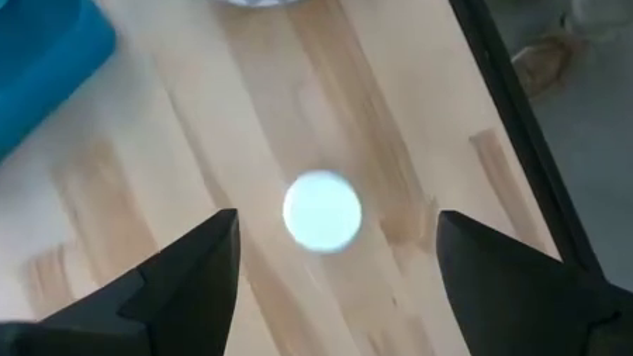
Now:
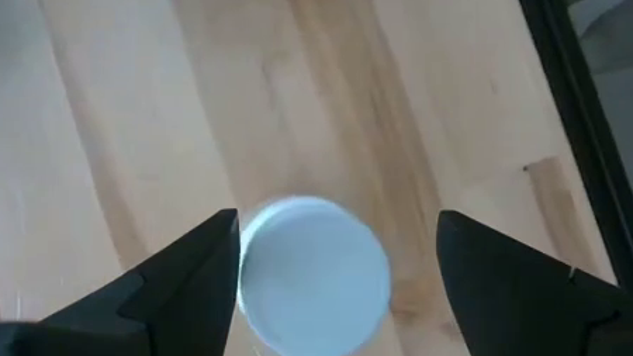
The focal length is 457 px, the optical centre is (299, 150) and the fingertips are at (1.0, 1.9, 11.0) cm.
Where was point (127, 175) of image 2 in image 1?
[218, 167]
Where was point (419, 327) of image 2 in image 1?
[405, 245]
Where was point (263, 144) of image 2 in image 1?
[297, 139]
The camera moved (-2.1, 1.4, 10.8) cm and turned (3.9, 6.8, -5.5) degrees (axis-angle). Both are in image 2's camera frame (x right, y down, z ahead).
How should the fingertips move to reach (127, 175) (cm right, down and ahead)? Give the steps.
In image 1: (218, 167)
Lens distortion: small, but the point shifts too little to triangulate reliably
Depth by eye ~ 16.9 cm
Right of the camera = (x - centre x) * depth / focal length = (127 - 299) * 16.9 / 457 = -6.4 cm
Down from the camera = (y - centre y) * depth / focal length = (175 - 150) * 16.9 / 457 = 0.9 cm
From the fingertips = (right, down, depth) - fingertips = (-6.4, 0.9, 16.9) - (1.0, 1.9, 11.0) = (-7.4, -1.0, 5.9) cm
Between the fingers? no
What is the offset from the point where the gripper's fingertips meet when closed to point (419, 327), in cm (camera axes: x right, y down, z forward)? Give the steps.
In image 1: (405, 245)
Lens distortion: small
Without the rotation = (405, 245) rotated by (-3.9, -6.8, 5.5) degrees = (340, 283)
Disparity in x = 340 - 419 = -79 px
Pixels from centre = 340 - 299 = 41 px
Depth = (focal length * move right - pixels from centre * move ahead) / disparity = (457 * (-2.1) - 41 * 10.8) / (-79) = (-959.7 - 442.8) / (-79) = -1402.5 / (-79) = 17.8 cm
Right of the camera = (x - centre x) * depth / focal length = (419 - 299) * 17.8 / 457 = 4.7 cm
Down from the camera = (y - centre y) * depth / focal length = (327 - 150) * 17.8 / 457 = 6.9 cm
From the fingertips = (right, down, depth) - fingertips = (4.7, 6.9, 17.8) - (1.0, 1.9, 11.0) = (3.7, 5.0, 6.8) cm
Between the fingers? no
